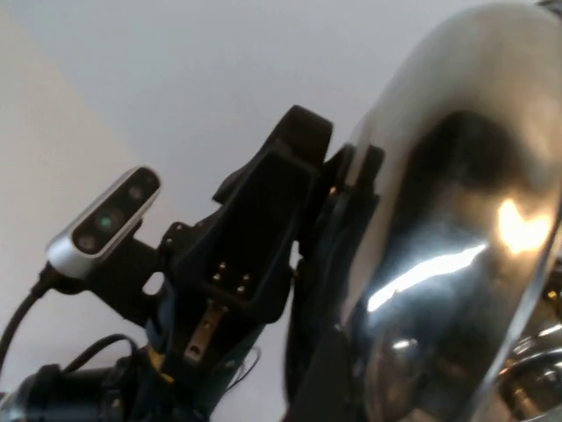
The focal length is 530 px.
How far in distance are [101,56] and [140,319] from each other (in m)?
0.433

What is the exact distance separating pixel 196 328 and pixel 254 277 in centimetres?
3.9

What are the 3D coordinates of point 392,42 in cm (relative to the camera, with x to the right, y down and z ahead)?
(12.5, -19.9, 59.4)

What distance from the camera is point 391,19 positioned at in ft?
1.925

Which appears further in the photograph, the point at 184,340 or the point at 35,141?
the point at 35,141

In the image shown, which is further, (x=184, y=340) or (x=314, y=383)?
(x=184, y=340)

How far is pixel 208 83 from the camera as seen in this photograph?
0.622 m

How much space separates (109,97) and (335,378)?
0.605m

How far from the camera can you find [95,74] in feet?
2.041

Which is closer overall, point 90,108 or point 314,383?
point 314,383

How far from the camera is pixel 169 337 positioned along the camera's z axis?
0.250 m

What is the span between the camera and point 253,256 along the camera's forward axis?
0.230 meters

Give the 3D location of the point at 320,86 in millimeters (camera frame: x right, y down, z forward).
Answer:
(48, -158, 619)

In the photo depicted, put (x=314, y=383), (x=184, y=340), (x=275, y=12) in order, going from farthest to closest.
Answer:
1. (x=275, y=12)
2. (x=184, y=340)
3. (x=314, y=383)

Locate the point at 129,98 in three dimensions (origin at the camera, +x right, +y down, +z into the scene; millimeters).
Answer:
(-176, -146, 631)

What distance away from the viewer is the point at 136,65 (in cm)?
61.7

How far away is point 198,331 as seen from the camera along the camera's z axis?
246mm

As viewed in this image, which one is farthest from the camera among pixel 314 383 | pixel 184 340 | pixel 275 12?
pixel 275 12

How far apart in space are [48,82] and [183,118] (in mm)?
160

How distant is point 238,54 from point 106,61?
0.498 feet

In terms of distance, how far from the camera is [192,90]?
626mm

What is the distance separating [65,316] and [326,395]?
74.6 cm

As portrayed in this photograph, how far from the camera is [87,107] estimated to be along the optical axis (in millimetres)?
637
